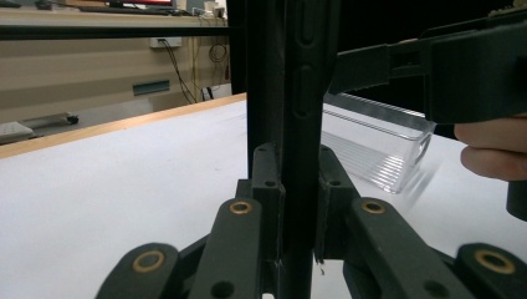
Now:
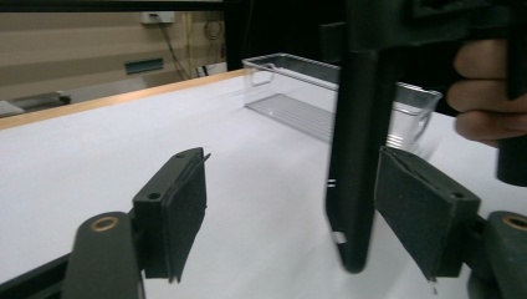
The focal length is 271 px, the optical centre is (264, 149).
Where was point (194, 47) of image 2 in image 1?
[199, 69]
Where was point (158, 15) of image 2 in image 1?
[166, 40]
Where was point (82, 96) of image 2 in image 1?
[91, 118]
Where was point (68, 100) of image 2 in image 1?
[77, 120]
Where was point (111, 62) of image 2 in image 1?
[119, 84]
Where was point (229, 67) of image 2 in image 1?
[234, 90]
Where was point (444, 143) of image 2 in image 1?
[444, 165]
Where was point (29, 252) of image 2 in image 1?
[54, 271]
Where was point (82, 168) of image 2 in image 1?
[100, 190]
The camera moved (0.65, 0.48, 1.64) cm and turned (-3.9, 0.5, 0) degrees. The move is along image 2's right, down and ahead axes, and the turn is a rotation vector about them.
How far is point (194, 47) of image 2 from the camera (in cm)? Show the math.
Match in image 1: (199, 69)
Lens distortion: small
With the camera's turn undone = (199, 69) rotated by (3.9, -0.5, 0) degrees = (195, 48)
Shift in x = 195 - 194 = 1 px, too small to triangulate
Depth by eye ~ 163.3 cm
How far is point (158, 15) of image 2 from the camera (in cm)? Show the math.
Match in image 1: (166, 40)
Lens distortion: small
With the camera's turn undone = (166, 40) rotated by (3.9, -0.5, 0) degrees = (160, 18)
Shift in y = 18 - 15 = 3 px, too small to triangulate
Depth by eye ~ 137.9 cm
